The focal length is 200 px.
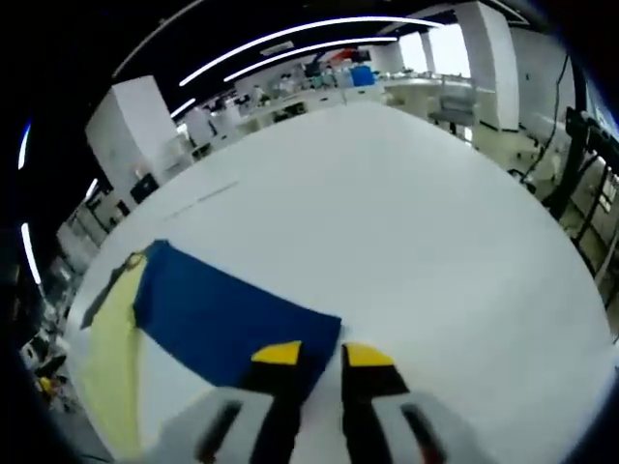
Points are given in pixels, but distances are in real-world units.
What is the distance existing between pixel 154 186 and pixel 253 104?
3.554 m

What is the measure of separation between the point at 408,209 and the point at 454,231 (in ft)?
0.180

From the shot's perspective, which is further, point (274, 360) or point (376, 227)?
point (376, 227)

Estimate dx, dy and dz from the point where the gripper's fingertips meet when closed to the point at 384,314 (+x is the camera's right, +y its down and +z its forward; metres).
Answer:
(0.035, -0.008, 0.005)

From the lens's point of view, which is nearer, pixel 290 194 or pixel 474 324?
pixel 474 324

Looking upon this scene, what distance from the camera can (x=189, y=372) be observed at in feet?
0.445

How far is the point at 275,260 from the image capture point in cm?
20.1

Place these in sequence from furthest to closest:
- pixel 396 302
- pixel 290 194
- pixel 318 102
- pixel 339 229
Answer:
1. pixel 318 102
2. pixel 290 194
3. pixel 339 229
4. pixel 396 302

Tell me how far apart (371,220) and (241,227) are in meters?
0.174

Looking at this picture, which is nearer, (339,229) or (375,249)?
(375,249)

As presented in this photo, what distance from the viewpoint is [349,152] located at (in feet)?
1.094

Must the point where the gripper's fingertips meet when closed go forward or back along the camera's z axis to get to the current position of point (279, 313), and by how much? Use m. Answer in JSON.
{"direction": "forward", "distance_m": 0.028}

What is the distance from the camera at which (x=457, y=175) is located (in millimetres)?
211

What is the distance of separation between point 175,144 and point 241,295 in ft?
8.947

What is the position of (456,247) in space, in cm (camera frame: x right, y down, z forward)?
(11.9, 0.0, 14.8)

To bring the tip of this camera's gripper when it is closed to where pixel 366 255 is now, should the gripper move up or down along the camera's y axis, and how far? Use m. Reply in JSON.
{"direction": "up", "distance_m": 0.049}

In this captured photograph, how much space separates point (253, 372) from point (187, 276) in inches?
8.33

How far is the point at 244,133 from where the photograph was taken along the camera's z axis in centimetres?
200.7

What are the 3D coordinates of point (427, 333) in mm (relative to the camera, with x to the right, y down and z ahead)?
(72, 57, 113)

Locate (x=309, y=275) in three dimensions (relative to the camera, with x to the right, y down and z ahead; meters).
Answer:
(-0.008, 0.023, 0.176)

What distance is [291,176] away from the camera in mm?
327

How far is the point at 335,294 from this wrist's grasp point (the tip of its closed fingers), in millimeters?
34

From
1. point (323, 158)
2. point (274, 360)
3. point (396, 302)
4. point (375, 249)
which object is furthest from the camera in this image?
point (323, 158)

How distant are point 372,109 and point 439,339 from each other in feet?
2.388

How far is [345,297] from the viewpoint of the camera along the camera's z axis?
15.2 centimetres

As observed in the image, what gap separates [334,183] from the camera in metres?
0.271

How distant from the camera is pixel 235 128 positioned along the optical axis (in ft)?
6.068
